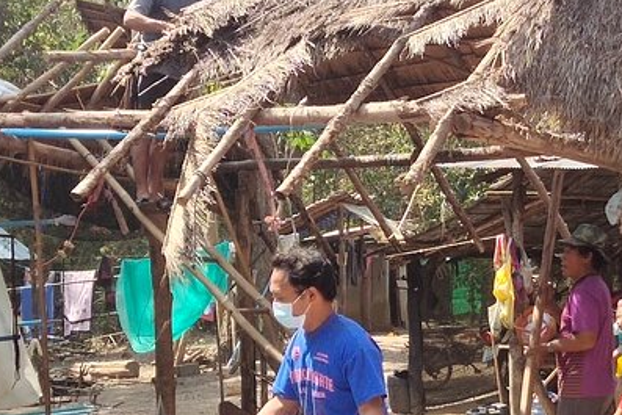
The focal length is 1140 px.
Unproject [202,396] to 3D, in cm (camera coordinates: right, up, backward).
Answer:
(-150, -263, -1578)

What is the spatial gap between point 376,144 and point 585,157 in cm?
1402

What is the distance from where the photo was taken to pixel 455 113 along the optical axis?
565 cm

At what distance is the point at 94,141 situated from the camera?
8872mm

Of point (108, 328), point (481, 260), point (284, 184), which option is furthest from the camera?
point (108, 328)

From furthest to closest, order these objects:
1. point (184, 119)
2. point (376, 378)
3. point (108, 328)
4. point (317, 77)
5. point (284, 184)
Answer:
1. point (108, 328)
2. point (317, 77)
3. point (184, 119)
4. point (284, 184)
5. point (376, 378)

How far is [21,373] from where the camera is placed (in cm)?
965

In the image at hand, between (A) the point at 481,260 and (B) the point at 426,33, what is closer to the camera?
(B) the point at 426,33

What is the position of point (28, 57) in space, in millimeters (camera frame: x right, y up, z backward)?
(-4476, 2383, -18507)

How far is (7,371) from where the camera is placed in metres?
9.43

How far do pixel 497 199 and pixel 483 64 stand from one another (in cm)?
596

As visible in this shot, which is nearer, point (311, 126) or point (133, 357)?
point (311, 126)

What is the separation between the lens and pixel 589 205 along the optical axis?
1229 centimetres

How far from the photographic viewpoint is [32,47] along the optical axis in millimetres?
19311

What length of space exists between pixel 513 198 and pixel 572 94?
14.2 feet

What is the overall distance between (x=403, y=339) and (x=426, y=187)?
616 centimetres

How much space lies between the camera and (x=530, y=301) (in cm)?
906

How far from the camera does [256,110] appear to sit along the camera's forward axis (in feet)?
21.1

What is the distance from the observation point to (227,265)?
23.5 ft

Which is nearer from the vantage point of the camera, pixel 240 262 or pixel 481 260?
pixel 240 262

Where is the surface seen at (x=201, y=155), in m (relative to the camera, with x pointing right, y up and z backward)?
(-0.60, 0.28, -6.28)

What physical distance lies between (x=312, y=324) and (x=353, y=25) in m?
3.13

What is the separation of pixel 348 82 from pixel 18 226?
2.74m
